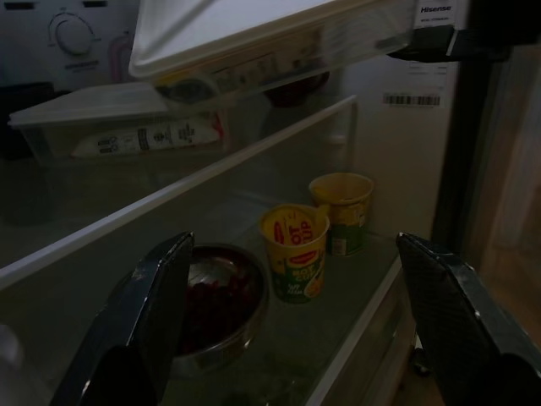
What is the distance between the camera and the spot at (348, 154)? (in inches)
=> 20.4 in
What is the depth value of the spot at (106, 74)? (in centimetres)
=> 44.4 cm
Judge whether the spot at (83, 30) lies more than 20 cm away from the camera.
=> yes
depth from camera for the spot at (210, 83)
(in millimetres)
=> 243 mm
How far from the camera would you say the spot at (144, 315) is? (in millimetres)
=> 69 mm
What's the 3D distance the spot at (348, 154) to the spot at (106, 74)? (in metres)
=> 0.357 m
